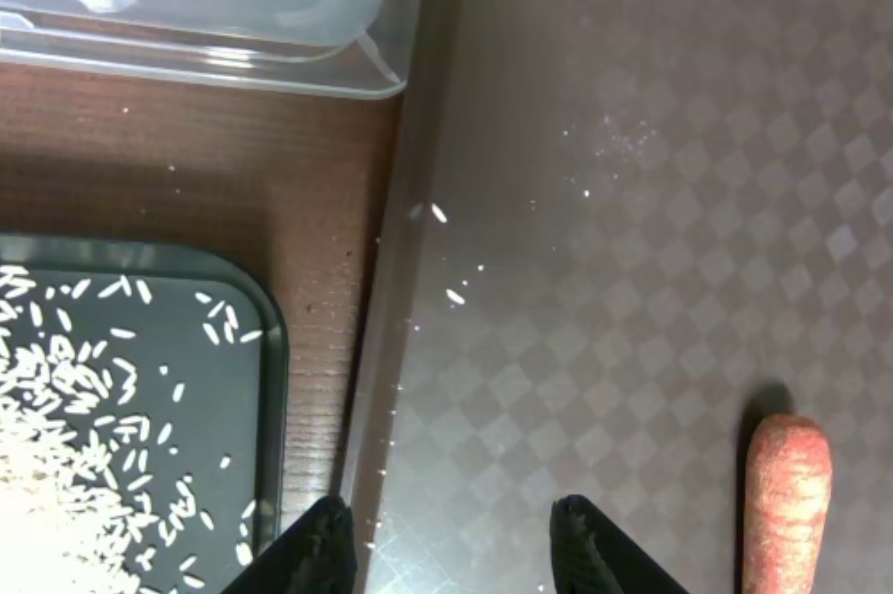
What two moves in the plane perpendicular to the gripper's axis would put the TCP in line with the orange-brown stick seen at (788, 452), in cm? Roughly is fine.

right 12 cm / down 6 cm

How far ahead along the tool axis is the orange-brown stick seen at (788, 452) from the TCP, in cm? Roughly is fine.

about 9 cm

